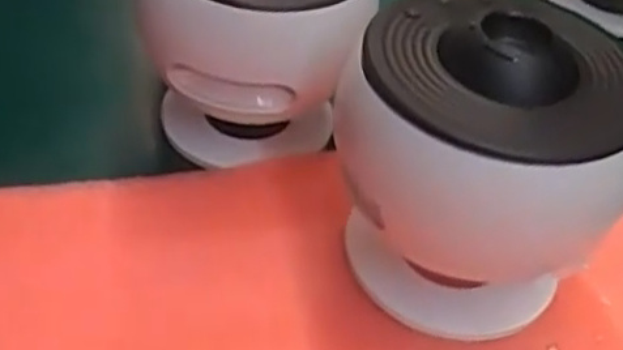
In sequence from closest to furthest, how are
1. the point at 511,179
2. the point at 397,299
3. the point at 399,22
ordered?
the point at 511,179 → the point at 399,22 → the point at 397,299

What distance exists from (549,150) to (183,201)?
0.174m

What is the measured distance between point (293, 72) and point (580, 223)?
0.134 metres

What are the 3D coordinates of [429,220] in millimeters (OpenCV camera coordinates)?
(42, 16, 299)

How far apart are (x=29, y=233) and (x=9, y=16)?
2.329 ft

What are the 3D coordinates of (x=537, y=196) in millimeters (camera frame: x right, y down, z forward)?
(75, 7, 282)

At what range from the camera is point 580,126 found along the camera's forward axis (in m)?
0.281

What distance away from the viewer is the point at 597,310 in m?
0.366

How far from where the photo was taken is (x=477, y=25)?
301mm

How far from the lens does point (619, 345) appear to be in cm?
35.4

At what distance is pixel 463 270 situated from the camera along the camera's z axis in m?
0.318

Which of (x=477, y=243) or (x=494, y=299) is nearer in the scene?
(x=477, y=243)

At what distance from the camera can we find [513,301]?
1.165 ft

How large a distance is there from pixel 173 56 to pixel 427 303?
0.153 meters

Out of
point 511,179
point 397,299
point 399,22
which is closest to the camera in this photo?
point 511,179

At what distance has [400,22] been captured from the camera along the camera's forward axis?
315mm

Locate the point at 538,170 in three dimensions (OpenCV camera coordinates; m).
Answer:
(0.074, -0.002, 0.275)

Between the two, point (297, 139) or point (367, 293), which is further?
point (297, 139)

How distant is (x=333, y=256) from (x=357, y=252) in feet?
0.034

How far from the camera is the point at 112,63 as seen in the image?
0.964 metres

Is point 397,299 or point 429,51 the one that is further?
point 397,299

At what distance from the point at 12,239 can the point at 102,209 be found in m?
0.041

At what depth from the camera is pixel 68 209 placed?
369 mm
